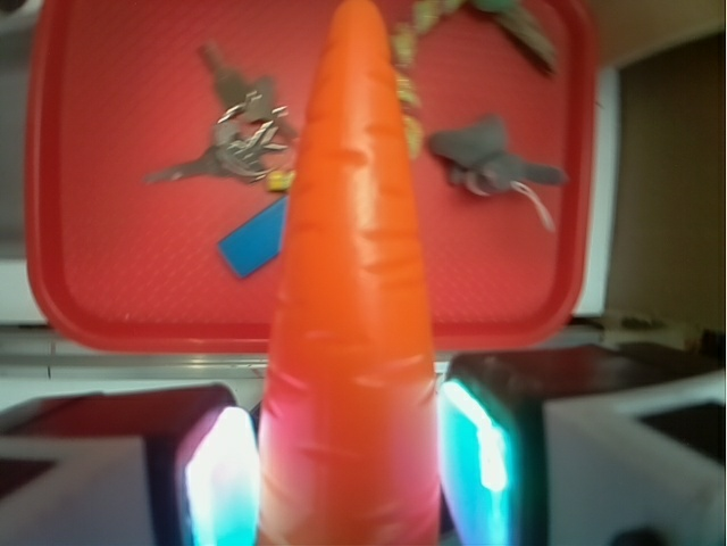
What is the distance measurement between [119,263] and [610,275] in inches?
14.79

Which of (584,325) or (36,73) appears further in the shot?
(584,325)

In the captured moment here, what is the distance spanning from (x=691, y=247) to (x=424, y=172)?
190 millimetres

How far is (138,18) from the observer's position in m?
0.224

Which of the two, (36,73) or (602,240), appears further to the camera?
(602,240)

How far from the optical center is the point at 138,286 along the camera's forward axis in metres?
0.249

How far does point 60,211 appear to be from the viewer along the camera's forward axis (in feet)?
0.773

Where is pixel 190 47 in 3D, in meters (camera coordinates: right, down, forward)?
(-0.100, -0.149, 0.231)

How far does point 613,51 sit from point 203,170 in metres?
0.298

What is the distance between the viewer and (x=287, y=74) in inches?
9.50

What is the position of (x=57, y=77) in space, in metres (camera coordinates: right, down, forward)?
(-0.184, -0.128, 0.218)

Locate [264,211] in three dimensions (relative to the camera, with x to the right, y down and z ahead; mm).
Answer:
(-54, -45, 248)

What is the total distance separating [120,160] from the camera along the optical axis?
237 mm

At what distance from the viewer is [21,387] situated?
25.4cm

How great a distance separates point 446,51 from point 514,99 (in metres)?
0.059

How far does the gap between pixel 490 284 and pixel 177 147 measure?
238 mm

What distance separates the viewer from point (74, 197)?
23.6 cm

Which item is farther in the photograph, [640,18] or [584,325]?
[584,325]

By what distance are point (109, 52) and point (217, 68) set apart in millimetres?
70

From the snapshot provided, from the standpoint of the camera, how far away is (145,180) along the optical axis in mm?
240

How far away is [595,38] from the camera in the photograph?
0.815 ft
